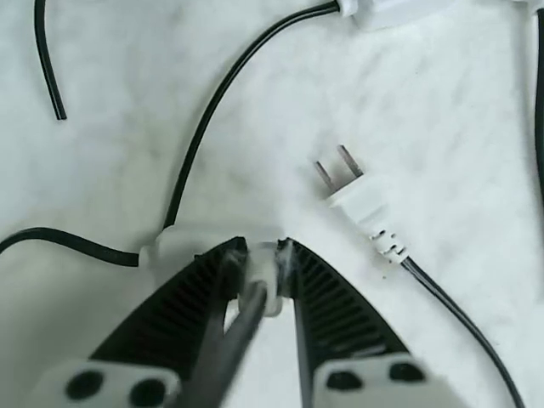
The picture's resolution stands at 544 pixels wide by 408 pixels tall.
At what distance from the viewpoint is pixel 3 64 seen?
0.156m

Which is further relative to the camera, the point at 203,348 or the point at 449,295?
the point at 449,295

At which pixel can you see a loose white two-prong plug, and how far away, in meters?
(360, 199), 0.162 meters

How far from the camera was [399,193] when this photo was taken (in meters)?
0.168

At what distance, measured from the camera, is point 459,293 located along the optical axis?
17.1 cm

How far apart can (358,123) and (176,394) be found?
0.129 m

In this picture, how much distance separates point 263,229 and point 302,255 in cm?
4.1

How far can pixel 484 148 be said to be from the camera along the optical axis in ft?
0.560

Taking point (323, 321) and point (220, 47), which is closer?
point (323, 321)

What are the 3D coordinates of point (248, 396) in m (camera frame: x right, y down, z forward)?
(-0.013, 0.083, 0.166)

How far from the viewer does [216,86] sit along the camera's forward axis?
0.162 m

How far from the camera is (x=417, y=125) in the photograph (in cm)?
16.8

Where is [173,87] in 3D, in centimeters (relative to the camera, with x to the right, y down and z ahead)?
(-4.4, -4.9, 16.1)

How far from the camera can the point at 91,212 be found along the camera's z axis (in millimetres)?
160

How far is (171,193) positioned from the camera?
0.534 ft

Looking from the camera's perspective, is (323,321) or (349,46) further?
(349,46)

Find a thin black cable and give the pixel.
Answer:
(68, 243)

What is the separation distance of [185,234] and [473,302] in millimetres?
130

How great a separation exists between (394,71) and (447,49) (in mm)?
25
